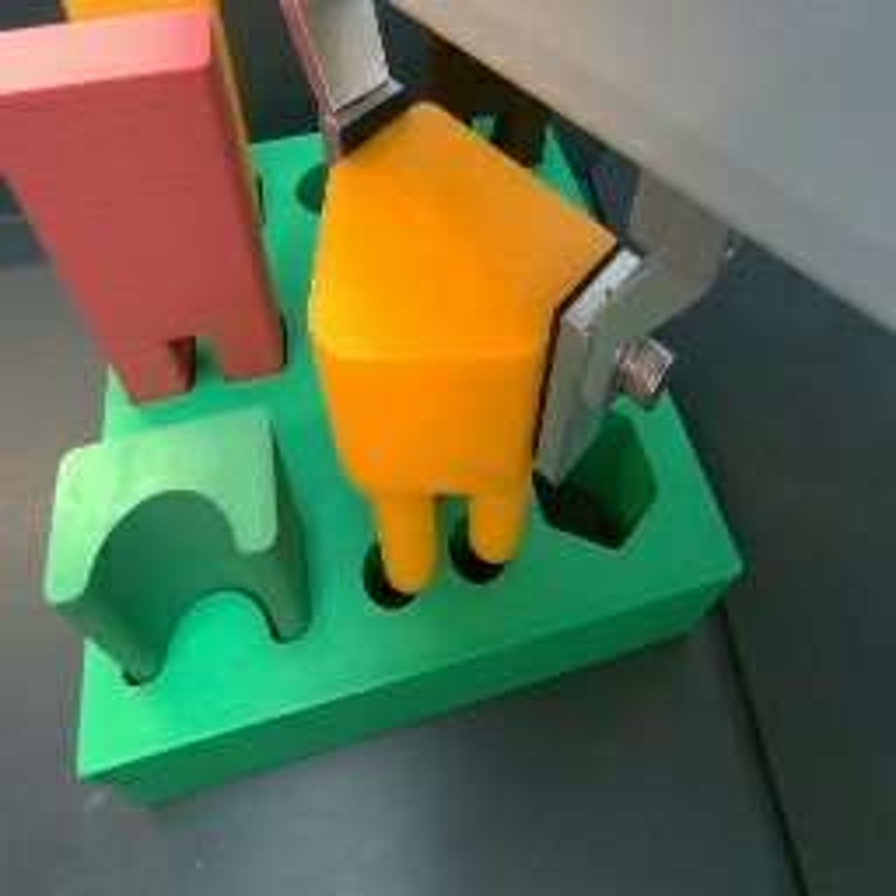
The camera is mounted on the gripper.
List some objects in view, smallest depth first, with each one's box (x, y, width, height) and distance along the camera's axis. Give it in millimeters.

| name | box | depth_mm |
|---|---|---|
| green arched block | [46, 410, 262, 272] | 154 |
| green board with holes | [77, 136, 661, 666] | 175 |

